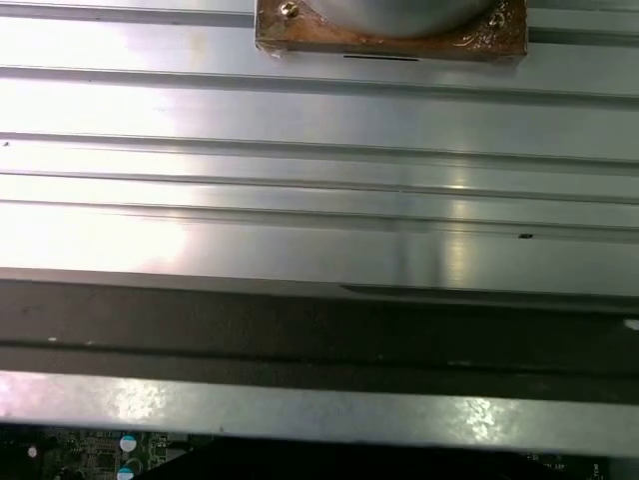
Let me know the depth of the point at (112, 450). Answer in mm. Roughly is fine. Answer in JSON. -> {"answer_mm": 193}
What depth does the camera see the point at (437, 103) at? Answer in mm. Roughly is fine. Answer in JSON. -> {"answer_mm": 238}
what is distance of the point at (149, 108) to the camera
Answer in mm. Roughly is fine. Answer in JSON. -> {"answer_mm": 236}
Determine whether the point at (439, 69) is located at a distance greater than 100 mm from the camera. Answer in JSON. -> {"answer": true}
